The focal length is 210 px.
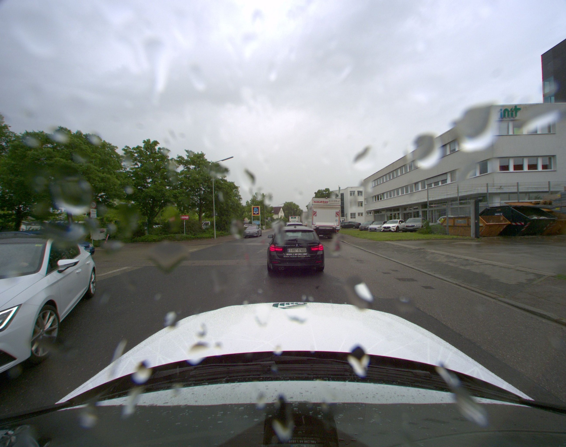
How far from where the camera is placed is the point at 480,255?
8.27 metres

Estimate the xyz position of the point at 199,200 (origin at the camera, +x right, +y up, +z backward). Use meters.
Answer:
(-10.92, 2.68, -26.57)

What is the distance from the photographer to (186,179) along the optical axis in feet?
82.7

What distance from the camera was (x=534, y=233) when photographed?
46.6 feet

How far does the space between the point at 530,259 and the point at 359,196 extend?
66.4 metres

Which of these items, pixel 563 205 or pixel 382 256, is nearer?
pixel 382 256

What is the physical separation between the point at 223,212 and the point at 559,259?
30.0 m

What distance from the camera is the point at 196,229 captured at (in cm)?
2231

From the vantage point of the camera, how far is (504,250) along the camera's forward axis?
29.3ft

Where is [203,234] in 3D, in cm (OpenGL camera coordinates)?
(-906, -135, -2303)

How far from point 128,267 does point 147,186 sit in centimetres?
1568

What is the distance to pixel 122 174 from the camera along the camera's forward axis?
18.1m

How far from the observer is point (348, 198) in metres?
70.9

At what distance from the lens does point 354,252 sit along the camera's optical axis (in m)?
11.0

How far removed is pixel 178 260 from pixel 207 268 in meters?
2.65

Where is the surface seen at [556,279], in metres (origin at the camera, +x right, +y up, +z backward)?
(6.35, -1.34, -4.99)

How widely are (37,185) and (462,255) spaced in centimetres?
2300

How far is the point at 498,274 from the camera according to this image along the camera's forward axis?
588 cm

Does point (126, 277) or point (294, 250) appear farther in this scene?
point (126, 277)

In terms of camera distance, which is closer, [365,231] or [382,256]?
[382,256]

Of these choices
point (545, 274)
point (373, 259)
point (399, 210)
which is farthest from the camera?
point (399, 210)

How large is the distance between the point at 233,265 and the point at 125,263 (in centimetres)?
475

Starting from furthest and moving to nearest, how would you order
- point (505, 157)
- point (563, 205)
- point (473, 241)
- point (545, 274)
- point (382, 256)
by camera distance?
1. point (505, 157)
2. point (563, 205)
3. point (473, 241)
4. point (382, 256)
5. point (545, 274)
